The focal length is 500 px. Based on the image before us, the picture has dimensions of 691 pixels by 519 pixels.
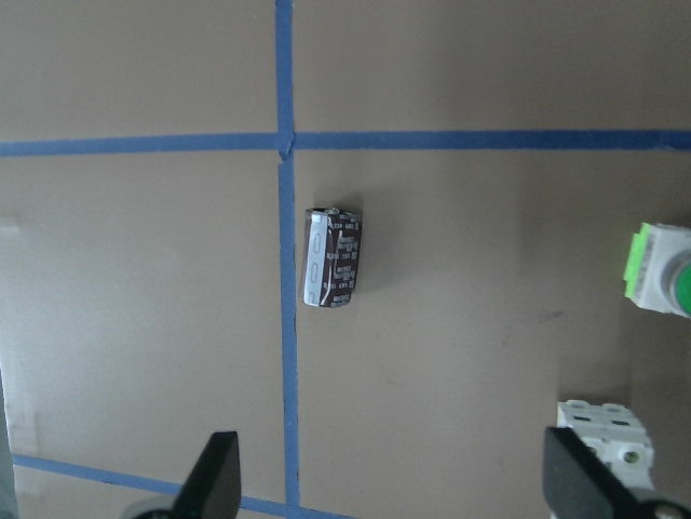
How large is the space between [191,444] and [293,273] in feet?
0.485

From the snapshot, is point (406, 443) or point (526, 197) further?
point (406, 443)

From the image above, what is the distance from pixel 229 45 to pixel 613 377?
284mm

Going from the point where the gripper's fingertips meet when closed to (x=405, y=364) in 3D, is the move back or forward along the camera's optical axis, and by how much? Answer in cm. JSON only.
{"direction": "forward", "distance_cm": 13.5}

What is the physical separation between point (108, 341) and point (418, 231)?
232 mm

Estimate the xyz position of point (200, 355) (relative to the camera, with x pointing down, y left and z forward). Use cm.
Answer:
(6.4, 10.0, 33.3)

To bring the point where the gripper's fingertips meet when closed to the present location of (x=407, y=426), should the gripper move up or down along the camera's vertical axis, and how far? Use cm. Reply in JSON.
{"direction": "down", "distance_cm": 4.3}

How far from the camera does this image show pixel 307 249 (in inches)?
10.79

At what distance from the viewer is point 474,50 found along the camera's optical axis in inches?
10.14

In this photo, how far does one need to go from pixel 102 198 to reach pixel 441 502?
292 mm

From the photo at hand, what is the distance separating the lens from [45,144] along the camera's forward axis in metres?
0.338

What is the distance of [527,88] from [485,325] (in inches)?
5.03

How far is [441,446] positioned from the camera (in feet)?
0.976

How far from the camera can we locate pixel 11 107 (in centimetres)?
34.1

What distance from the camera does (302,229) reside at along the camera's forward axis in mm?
299

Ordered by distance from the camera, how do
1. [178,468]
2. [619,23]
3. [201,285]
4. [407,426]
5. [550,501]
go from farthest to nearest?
[178,468] > [201,285] > [407,426] > [619,23] > [550,501]

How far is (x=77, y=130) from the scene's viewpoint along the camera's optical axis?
32.9cm

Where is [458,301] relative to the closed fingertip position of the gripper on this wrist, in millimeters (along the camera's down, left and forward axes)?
(-35, -49, 120)

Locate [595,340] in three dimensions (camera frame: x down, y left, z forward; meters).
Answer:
(0.043, -0.130, 0.265)

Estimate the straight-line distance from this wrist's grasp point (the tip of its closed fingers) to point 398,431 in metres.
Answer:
0.151

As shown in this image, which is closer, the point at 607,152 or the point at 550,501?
the point at 550,501

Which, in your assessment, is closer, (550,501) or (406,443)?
(550,501)

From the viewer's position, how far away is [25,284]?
0.363m

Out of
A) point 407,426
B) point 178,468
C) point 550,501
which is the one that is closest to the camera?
point 550,501

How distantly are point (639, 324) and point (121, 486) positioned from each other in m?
0.365

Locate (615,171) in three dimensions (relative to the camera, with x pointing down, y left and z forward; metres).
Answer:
(-0.044, -0.133, 0.249)

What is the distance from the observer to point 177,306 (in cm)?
33.1
